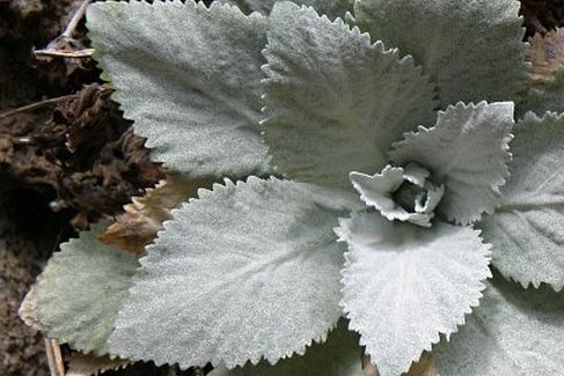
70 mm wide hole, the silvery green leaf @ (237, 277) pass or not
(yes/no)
yes
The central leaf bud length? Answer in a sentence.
The length of the central leaf bud is about 22 mm.
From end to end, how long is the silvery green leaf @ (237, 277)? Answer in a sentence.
The estimate for the length of the silvery green leaf @ (237, 277) is 66 mm.
